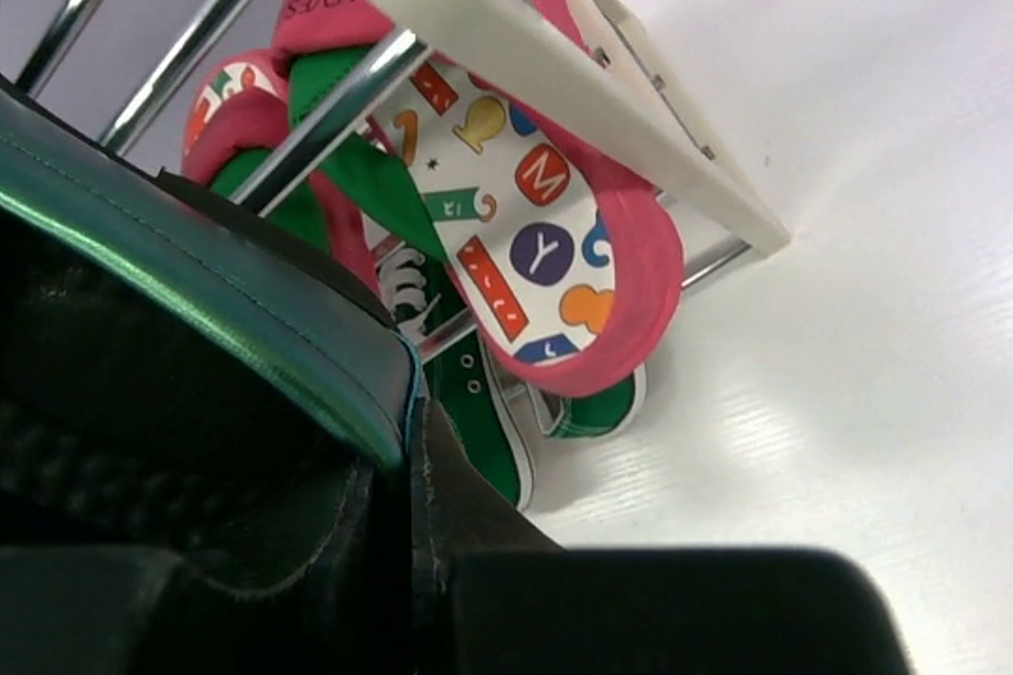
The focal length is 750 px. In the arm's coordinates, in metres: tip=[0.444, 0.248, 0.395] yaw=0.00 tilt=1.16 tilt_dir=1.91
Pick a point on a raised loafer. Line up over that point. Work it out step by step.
Raised loafer: at (104, 245)
Going straight down, the gripper lands at: (803, 437)
Error right in the image ≈ 0.004 m
Error up in the image ≈ 0.022 m
Image right, in the arm's axes = (cos(yaw), sin(yaw)) = (cos(0.00), sin(0.00)) = (1.000, 0.000)
Image up, in the arm's axes = (-sin(yaw), cos(yaw)) = (0.000, 1.000)
Move = error right × image right + error up × image up = 0.004 × (1.000, 0.000) + 0.022 × (0.000, 1.000) = (0.004, 0.022) m
Goal = tip + move = (0.444, 0.248) + (0.004, 0.022) = (0.448, 0.270) m
Length of the move = √(0.004² + 0.022²) = 0.022 m
Lined up already (within 0.02 m)? 0.022 ≥ 0.02, so no
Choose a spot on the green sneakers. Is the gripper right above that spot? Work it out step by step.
Green sneakers: at (489, 414)
Going straight down, the gripper lands at: (803, 437)
Error right in the image ≈ -0.170 m
Error up in the image ≈ 0.019 m
Image right, in the arm's axes = (cos(yaw), sin(yaw)) = (cos(0.00), sin(0.00)) = (1.000, 0.000)
Image up, in the arm's axes = (-sin(yaw), cos(yaw)) = (0.000, 1.000)
Move = error right × image right + error up × image up = -0.170 × (1.000, 0.000) + 0.019 × (0.000, 1.000) = (-0.170, 0.019) m
Goal = tip + move = (0.444, 0.248) + (-0.170, 0.019) = (0.274, 0.267) m
Length of the move = √((-0.170)² + 0.019²) = 0.171 m
Lined up (within 0.02 m)? 0.171 ≥ 0.02, so no
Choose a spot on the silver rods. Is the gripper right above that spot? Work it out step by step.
Silver rods: at (215, 21)
Going straight down, the gripper lands at: (803, 437)
Error right in the image ≈ -0.069 m
Error up in the image ≈ 0.116 m
Image right, in the arm's axes = (cos(yaw), sin(yaw)) = (cos(0.00), sin(0.00)) = (1.000, 0.000)
Image up, in the arm's axes = (-sin(yaw), cos(yaw)) = (0.000, 1.000)
Move = error right × image right + error up × image up = -0.069 × (1.000, 0.000) + 0.116 × (0.000, 1.000) = (-0.069, 0.116) m
Goal = tip + move = (0.444, 0.248) + (-0.069, 0.116) = (0.375, 0.364) m
Length of the move = √((-0.069)² + 0.116²) = 0.135 m
Lined up (within 0.02 m)? 0.135 ≥ 0.02, so no
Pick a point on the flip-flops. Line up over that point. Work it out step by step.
Flip-flops: at (545, 245)
Going straight down, the gripper lands at: (803, 437)
Error right in the image ≈ -0.034 m
Error up in the image ≈ 0.071 m
Image right, in the arm's axes = (cos(yaw), sin(yaw)) = (cos(0.00), sin(0.00)) = (1.000, 0.000)
Image up, in the arm's axes = (-sin(yaw), cos(yaw)) = (0.000, 1.000)
Move = error right × image right + error up × image up = -0.034 × (1.000, 0.000) + 0.071 × (0.000, 1.000) = (-0.034, 0.071) m
Goal = tip + move = (0.444, 0.248) + (-0.034, 0.071) = (0.410, 0.319) m
Length of the move = √((-0.034)² + 0.071²) = 0.079 m
Lined up already (within 0.02 m)? 0.079 ≥ 0.02, so no
